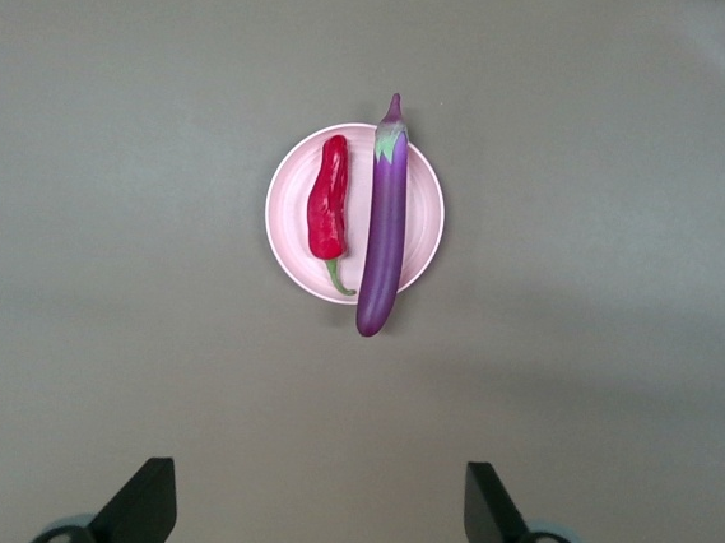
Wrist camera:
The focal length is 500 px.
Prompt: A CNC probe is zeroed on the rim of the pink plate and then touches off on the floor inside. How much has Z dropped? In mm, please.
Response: 20 millimeters

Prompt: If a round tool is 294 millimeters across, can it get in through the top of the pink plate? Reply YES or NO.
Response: NO

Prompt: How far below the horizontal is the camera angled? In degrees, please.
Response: 85°

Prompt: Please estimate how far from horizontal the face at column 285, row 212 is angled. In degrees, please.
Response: 17°

